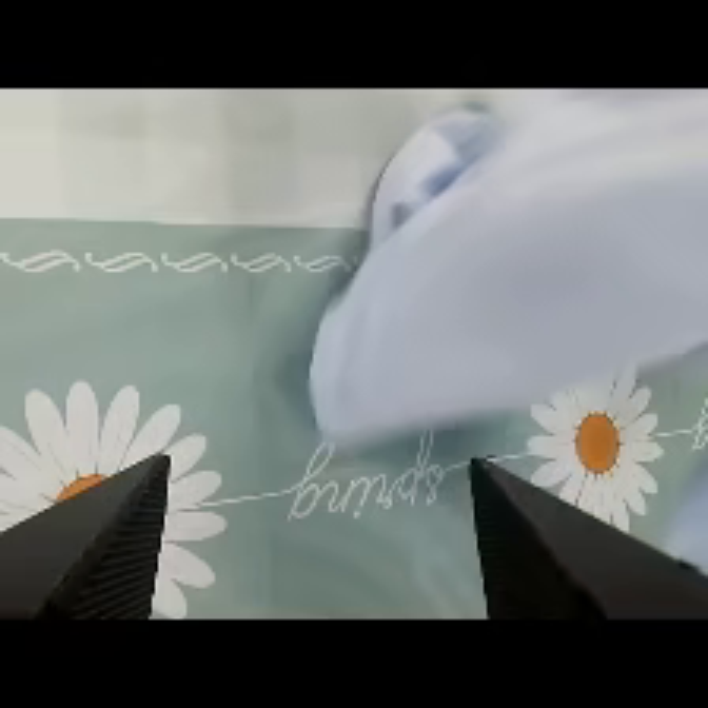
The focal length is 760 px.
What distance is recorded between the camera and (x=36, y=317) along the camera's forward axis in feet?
1.07

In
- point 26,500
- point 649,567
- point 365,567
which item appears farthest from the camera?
point 365,567

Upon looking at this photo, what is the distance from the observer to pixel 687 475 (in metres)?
0.53

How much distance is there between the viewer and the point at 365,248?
0.41 metres

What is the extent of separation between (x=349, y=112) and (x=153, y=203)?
12.6 centimetres

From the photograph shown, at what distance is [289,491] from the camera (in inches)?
14.90

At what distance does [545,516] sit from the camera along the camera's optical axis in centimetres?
9.8

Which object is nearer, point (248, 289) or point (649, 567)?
point (649, 567)

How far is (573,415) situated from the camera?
47.9 cm

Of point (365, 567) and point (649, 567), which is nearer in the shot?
point (649, 567)

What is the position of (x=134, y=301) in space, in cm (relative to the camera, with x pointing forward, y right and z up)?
(34.9, -9.0, 3.0)

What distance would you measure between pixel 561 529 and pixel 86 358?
27.9cm

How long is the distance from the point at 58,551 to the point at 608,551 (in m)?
0.06

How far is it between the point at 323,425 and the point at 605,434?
0.21 metres

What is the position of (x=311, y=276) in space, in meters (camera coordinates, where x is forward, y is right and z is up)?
(0.396, -0.010, 0.047)

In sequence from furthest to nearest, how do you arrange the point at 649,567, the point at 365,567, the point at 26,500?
the point at 365,567 > the point at 26,500 > the point at 649,567

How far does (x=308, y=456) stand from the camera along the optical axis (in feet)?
1.26

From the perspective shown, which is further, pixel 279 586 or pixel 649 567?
pixel 279 586

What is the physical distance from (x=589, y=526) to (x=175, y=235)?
29.9cm

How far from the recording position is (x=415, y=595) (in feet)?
1.34

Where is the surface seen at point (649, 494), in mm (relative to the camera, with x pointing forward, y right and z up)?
(507, 214, -86)

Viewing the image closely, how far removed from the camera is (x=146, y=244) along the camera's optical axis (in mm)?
354

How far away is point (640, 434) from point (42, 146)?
402 millimetres
